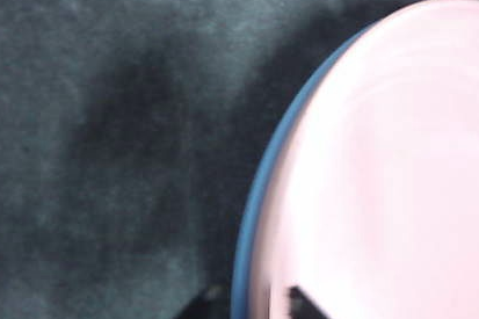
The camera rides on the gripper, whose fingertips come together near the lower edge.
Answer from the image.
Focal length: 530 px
fingertip plane to the pink plate at (438, 207):
7 cm
fingertips → the light blue plate at (240, 281):
1 cm
the pink plate at (438, 207) left/right of gripper:
Right
